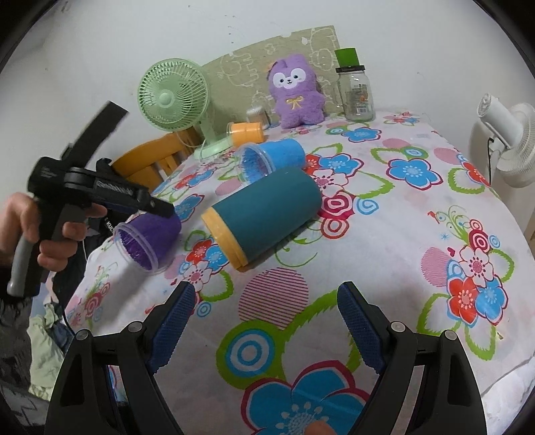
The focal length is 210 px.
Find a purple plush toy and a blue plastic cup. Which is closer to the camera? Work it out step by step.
Purple plush toy: pixel (300, 104), depth ≈ 44.9 cm
Blue plastic cup: pixel (285, 150), depth ≈ 25.6 cm
Depths: 25.6 < 44.9
Answer: blue plastic cup
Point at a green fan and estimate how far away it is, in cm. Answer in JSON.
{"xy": [173, 94], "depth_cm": 39.4}
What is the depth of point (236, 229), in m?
0.16
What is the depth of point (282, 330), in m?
0.14
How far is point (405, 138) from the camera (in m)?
0.29
